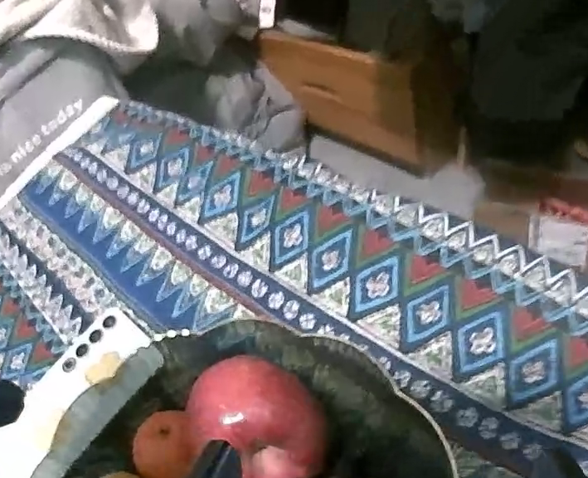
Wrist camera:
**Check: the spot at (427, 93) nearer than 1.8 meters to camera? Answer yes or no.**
yes

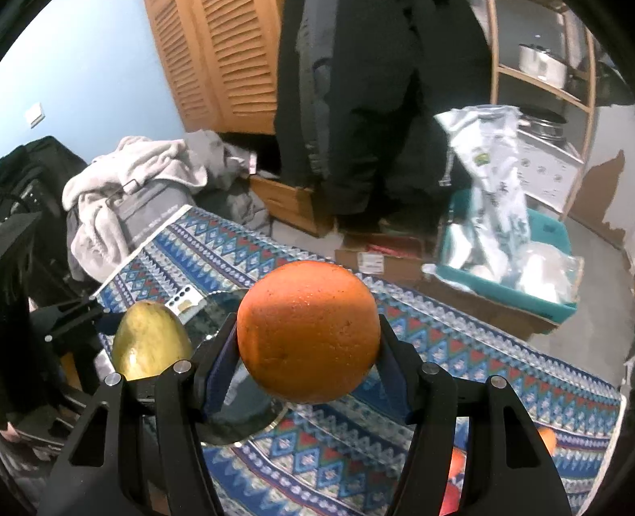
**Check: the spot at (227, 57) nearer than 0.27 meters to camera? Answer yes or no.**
no

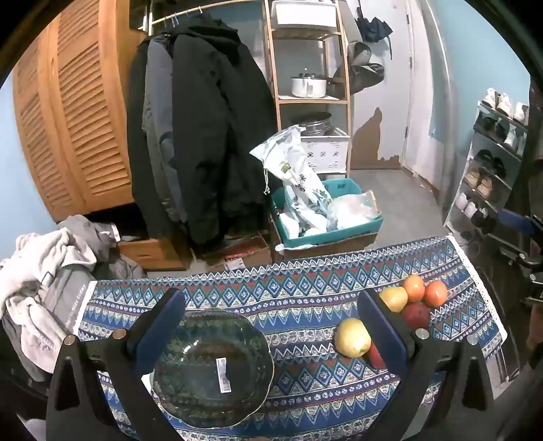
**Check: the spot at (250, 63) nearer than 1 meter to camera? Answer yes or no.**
yes

